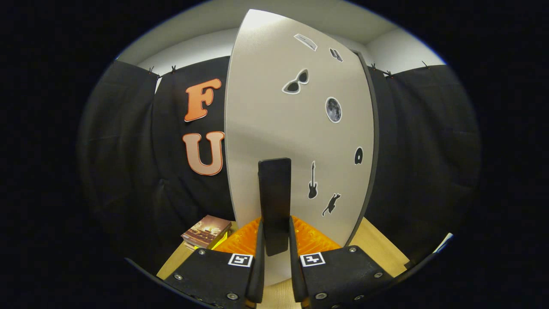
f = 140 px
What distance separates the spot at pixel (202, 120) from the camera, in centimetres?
65.1

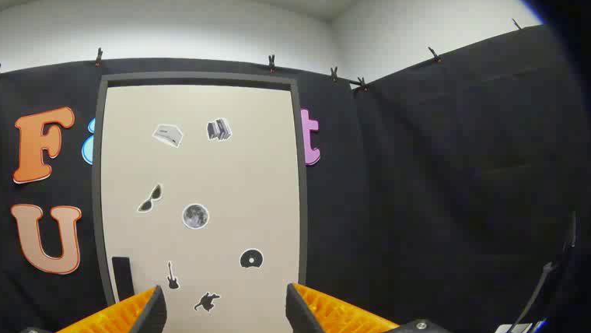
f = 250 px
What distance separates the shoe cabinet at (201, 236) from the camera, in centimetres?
35.2

